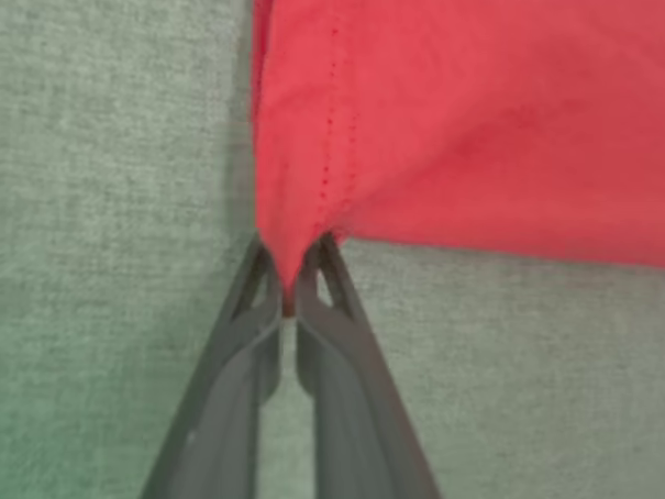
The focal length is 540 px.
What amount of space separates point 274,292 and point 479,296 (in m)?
0.059

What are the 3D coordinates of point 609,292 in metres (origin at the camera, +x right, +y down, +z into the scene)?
(0.074, 0.012, 0.149)

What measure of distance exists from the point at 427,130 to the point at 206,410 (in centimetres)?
7.7

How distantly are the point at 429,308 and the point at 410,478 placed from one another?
60 millimetres

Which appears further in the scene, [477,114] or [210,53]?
[477,114]

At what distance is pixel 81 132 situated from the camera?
0.278ft

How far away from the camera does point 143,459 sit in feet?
0.290

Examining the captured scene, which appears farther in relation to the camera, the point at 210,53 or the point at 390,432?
the point at 210,53

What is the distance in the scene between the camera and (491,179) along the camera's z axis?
0.128 meters

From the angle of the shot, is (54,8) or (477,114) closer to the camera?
(54,8)

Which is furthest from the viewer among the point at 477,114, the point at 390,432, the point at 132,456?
the point at 477,114

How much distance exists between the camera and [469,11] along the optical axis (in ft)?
0.420

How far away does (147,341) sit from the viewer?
8.9cm

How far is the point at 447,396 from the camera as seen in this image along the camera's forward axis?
0.398 ft

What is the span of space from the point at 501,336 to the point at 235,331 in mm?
75

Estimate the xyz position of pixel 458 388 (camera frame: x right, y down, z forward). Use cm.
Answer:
(2.8, 3.1, 12.3)

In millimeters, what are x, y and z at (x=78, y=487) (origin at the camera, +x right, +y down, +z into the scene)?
(-41, 39, 84)

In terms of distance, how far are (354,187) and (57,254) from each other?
5.5 centimetres

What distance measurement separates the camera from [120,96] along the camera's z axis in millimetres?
88

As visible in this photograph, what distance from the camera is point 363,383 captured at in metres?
0.071

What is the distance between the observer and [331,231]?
0.102 metres

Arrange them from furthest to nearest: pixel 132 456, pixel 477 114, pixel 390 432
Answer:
pixel 477 114 > pixel 132 456 > pixel 390 432

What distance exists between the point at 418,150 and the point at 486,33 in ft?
0.133
